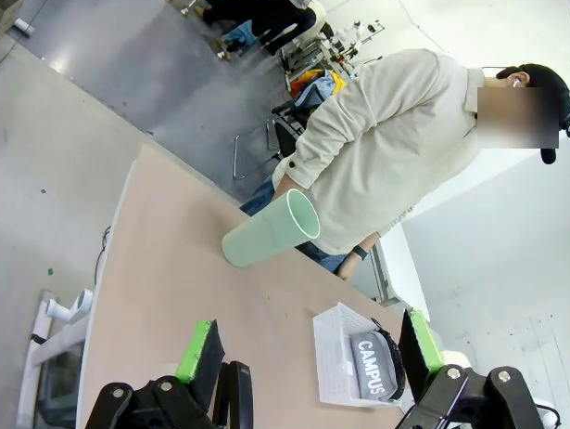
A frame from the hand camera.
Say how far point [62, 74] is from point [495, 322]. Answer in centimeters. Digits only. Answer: 417.0
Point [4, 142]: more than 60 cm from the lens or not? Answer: Yes.
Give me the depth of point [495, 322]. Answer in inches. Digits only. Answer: 114.2
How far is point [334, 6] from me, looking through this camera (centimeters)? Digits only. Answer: 549.2
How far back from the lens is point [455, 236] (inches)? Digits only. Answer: 130.9
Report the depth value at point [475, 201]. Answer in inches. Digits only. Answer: 127.4
